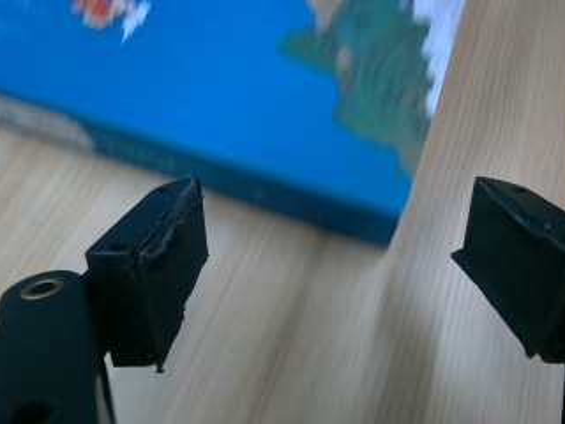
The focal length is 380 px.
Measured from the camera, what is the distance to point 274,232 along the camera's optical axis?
143 millimetres

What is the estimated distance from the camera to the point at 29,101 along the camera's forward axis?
0.480 feet

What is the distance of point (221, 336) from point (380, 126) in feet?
0.28

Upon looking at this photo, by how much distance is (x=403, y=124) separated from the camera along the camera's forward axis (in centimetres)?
12.2

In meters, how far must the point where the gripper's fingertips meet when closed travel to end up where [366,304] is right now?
0.04

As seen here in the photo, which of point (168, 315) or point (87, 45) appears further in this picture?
point (87, 45)

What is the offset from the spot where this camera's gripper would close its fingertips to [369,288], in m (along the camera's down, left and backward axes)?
(0.025, -0.012, -0.020)

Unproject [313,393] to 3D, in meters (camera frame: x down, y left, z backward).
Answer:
(0.056, -0.010, -0.118)

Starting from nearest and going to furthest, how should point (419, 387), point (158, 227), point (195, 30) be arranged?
point (158, 227)
point (419, 387)
point (195, 30)

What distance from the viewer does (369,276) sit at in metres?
0.13

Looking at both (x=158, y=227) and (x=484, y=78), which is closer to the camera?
(x=158, y=227)

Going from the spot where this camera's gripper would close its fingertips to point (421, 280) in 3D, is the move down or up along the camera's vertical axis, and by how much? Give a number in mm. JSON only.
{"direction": "down", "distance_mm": 22}

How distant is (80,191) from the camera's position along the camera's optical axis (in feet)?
0.52

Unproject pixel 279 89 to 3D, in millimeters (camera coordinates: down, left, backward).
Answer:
(-43, 1, -134)

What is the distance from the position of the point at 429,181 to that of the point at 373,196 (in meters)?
0.04

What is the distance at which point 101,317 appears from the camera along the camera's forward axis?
74 millimetres

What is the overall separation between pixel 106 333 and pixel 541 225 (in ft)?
0.29

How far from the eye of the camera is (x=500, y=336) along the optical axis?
119 millimetres

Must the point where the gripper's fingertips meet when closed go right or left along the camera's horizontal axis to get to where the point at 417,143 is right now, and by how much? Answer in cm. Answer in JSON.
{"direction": "right", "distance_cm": 2.5}

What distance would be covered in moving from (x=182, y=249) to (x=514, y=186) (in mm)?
81

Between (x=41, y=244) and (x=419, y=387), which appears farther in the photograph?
(x=41, y=244)

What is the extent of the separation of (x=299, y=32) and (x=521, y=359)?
13.7 cm

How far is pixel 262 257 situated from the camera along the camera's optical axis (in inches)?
5.49

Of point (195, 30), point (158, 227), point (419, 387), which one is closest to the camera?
point (158, 227)

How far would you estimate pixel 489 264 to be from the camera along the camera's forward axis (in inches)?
3.54

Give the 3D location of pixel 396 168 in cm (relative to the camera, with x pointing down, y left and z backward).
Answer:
(-1.3, -3.5, -11.6)

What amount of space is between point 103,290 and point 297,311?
0.07m
